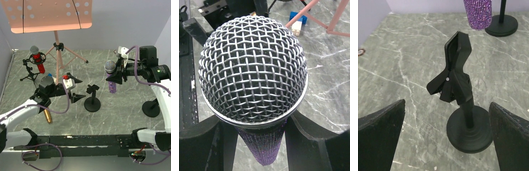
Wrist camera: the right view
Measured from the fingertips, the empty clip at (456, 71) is 4.0 centimeters away.
